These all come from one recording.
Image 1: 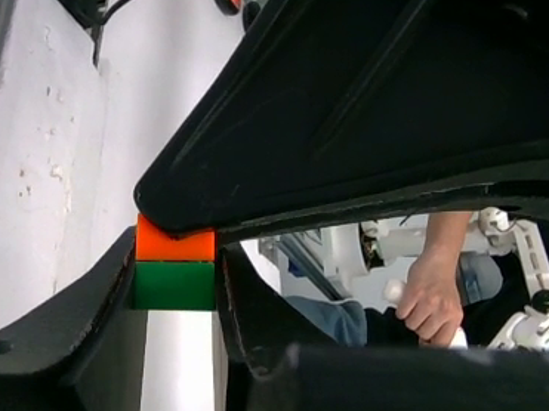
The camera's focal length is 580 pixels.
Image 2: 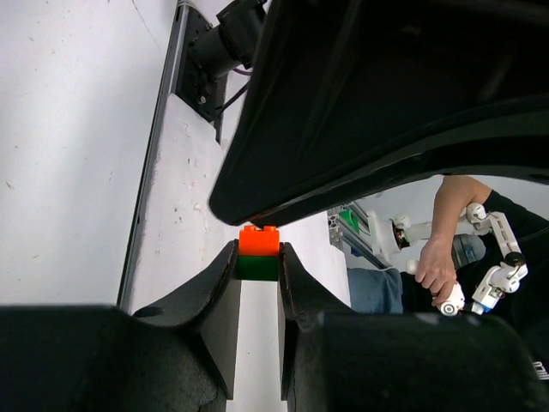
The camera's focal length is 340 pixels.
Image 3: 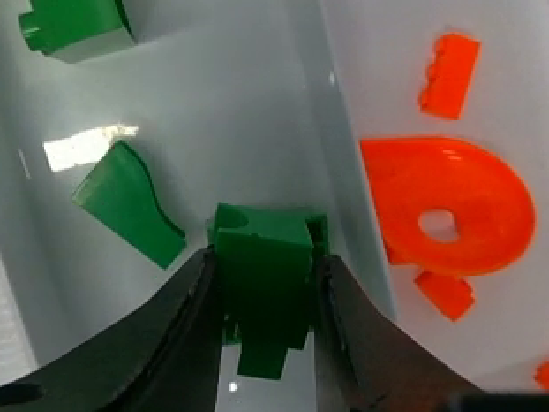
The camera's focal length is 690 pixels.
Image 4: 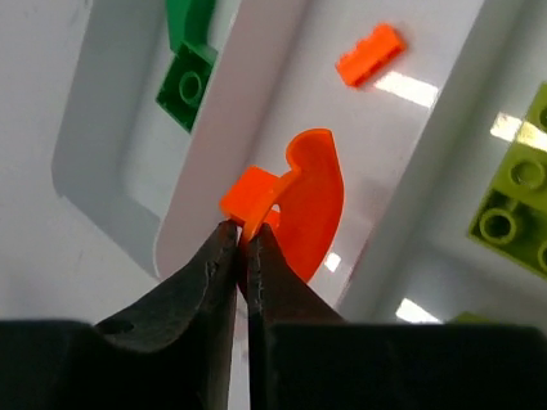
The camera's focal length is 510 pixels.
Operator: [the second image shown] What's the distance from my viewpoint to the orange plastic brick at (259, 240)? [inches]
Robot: 5.2
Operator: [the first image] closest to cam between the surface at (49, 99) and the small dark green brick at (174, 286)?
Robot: small dark green brick at (174, 286)
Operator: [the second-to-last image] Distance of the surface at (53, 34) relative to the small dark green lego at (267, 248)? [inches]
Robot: 2.7
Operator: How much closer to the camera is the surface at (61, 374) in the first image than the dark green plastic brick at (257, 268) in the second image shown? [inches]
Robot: 2.7
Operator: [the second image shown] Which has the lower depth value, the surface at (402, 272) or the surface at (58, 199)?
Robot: surface at (58, 199)
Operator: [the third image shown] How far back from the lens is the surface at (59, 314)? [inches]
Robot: 7.5
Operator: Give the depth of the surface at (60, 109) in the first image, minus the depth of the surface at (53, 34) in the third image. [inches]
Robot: 10.8
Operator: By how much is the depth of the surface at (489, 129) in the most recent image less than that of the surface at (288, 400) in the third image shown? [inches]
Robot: 2.2
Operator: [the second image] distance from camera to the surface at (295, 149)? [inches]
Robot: 4.0
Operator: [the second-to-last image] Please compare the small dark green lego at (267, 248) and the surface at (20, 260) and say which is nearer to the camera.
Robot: small dark green lego at (267, 248)
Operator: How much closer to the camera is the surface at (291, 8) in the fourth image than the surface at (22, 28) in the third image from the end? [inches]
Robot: 4.3
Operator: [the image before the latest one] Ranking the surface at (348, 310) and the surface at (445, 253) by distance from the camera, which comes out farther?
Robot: surface at (445, 253)
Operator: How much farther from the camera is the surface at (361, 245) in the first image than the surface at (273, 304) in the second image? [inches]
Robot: 40.8
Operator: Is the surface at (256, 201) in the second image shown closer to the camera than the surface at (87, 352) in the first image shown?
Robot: Nope.
